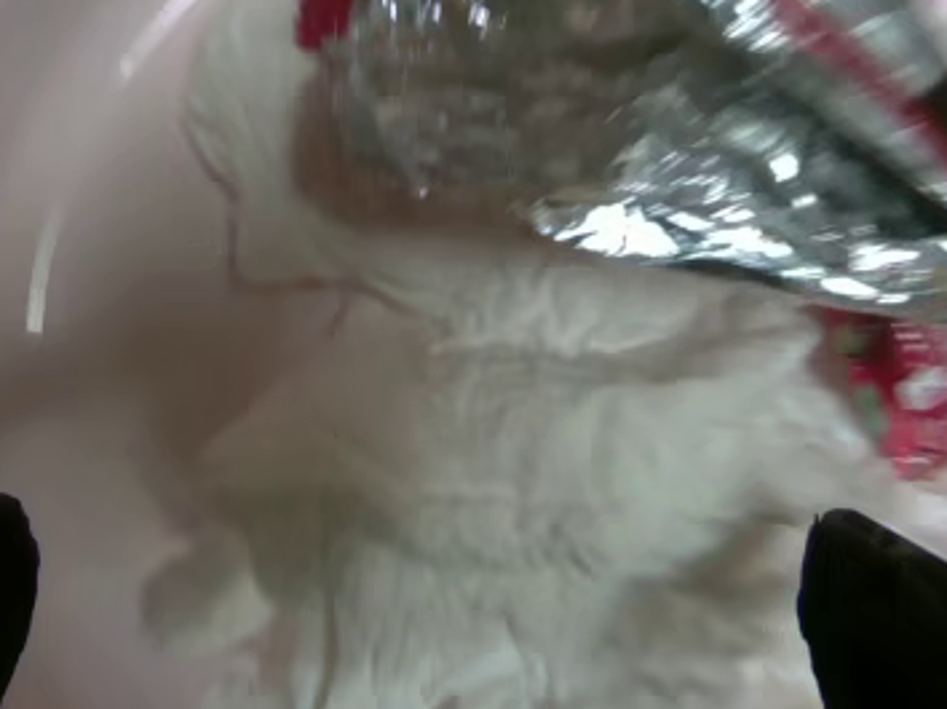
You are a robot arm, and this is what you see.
fingertips to the white plate seen at (65, 346), forward component along the gripper's pointing direction only?
A: 15 mm
B: 32 mm
B: 32 mm

What forward distance along the gripper's axis separates the fingertips from the red-and-silver wrapper seen at (696, 129) (millimeters)?
21 mm

Relative to my fingertips, how far to the side is the red-and-silver wrapper seen at (696, 129)?
A: 31 mm left
B: 31 mm right
B: 31 mm right

